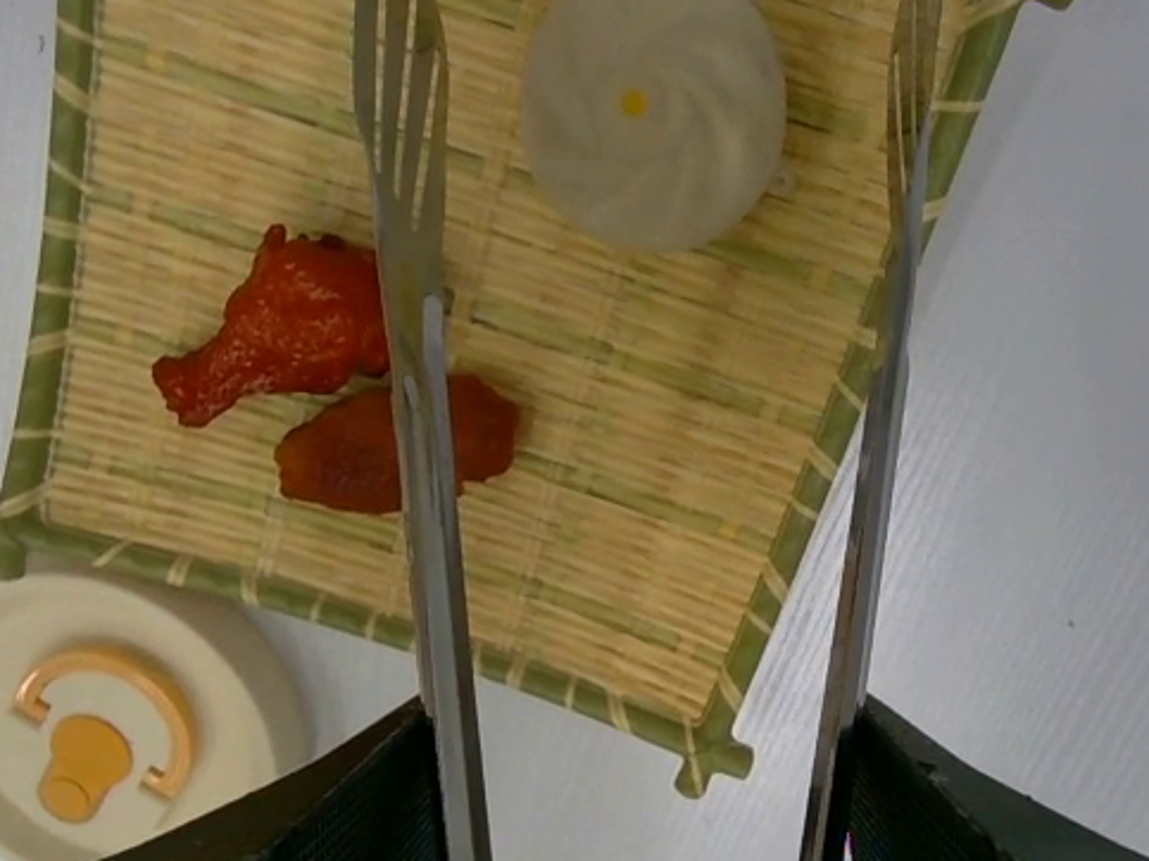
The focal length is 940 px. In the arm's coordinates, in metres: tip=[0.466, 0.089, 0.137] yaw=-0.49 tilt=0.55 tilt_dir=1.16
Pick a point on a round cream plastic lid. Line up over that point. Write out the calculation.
Round cream plastic lid: pixel (89, 712)
Going straight down, the gripper lands at: (665, 516)
Gap right in the picture ~ -0.171 m
Gap up in the picture ~ -0.063 m
Picture right, in the arm's axes = (cos(yaw), sin(yaw)) = (cos(-0.49), sin(-0.49)) = (0.882, -0.471)
Picture up, in the arm's axes = (-sin(yaw), cos(yaw)) = (0.471, 0.882)
Move = gap right * picture right + gap up * picture up = -0.171 * (0.882, -0.471) + (-0.063) * (0.471, 0.882) = (-0.180, 0.025) m
Target = tip + move = (0.466, 0.089) + (-0.180, 0.025) = (0.286, 0.114) m
Distance to move = sqrt((-0.180)**2 + 0.025**2) = 0.182 m
Lined up before the move (within 0.02 m)? 0.182 >= 0.02, so no
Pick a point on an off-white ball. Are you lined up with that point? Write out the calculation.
Off-white ball: pixel (655, 89)
Going straight down, the gripper lands at: (665, 516)
Gap right in the picture ~ -0.003 m
Gap up in the picture ~ 0.101 m
Picture right, in the arm's axes = (cos(yaw), sin(yaw)) = (cos(-0.49), sin(-0.49)) = (0.882, -0.471)
Picture up, in the arm's axes = (-sin(yaw), cos(yaw)) = (0.471, 0.882)
Move = gap right * picture right + gap up * picture up = -0.003 * (0.882, -0.471) + 0.101 * (0.471, 0.882) = (0.045, 0.090) m
Target = tip + move = (0.466, 0.089) + (0.045, 0.090) = (0.511, 0.179) m
Distance to move = sqrt(0.045**2 + 0.090**2) = 0.101 m
Lined up (within 0.02 m)? 0.101 >= 0.02, so no
